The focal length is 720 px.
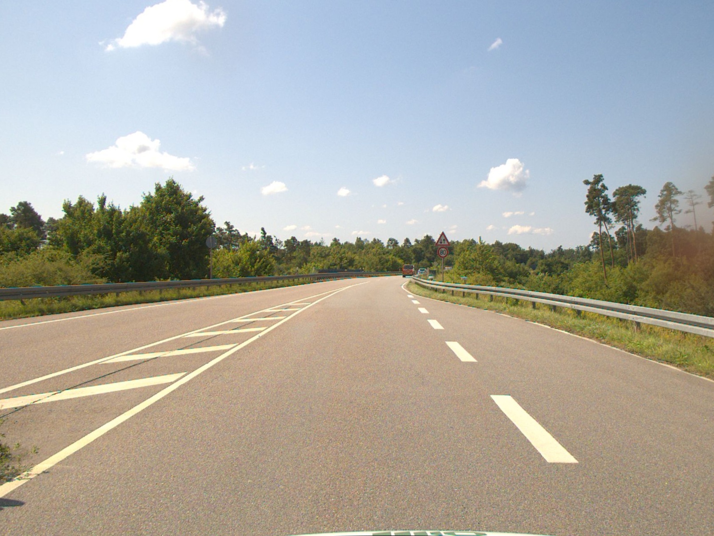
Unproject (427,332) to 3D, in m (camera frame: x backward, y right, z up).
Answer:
(-16.69, 1.65, -1.42)

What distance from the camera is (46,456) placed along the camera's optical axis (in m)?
5.87

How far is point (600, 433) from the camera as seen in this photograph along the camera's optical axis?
21.9ft

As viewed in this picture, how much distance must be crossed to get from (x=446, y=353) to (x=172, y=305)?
15189 mm

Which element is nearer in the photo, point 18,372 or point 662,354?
point 18,372

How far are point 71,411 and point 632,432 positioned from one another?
565 centimetres

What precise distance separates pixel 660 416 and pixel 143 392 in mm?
5897

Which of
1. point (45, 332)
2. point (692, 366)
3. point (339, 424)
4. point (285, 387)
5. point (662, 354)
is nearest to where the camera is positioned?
point (339, 424)

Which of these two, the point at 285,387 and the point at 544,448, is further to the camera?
the point at 285,387

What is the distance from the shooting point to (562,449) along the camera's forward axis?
6.10 m

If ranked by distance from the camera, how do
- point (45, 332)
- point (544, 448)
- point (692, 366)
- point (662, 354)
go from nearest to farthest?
1. point (544, 448)
2. point (692, 366)
3. point (662, 354)
4. point (45, 332)

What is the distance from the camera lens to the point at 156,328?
55.1ft

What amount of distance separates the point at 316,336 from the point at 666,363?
23.5 ft

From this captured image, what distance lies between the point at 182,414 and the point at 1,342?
7950 mm

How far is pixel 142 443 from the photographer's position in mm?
6173

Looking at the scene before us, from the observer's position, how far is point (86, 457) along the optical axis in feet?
19.1

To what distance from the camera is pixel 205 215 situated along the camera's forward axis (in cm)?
4487

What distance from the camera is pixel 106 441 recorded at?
626 centimetres

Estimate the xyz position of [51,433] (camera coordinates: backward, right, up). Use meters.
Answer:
(-6.55, -2.71, -1.41)

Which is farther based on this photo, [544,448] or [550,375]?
[550,375]

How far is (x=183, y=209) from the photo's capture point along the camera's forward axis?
1715 inches

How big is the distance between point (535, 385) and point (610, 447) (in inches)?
126

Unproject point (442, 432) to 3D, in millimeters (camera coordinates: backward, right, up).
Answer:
(-6635, 789, -1444)
